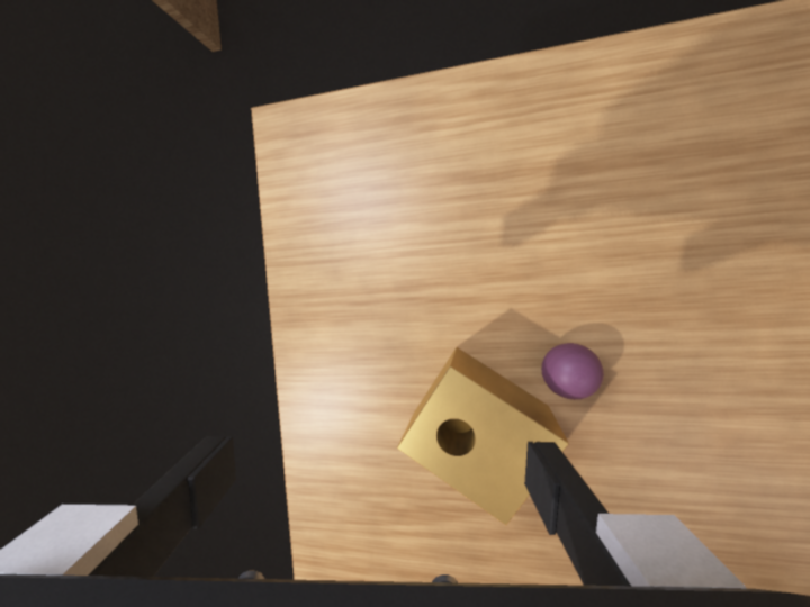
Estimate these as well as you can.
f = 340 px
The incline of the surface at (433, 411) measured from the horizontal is 0°.
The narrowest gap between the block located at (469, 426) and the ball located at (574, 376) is 15 mm.
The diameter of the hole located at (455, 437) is 25 mm.
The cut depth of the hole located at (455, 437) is 34 mm.
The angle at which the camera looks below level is 77°.
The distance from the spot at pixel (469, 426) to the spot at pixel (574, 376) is 82 mm.
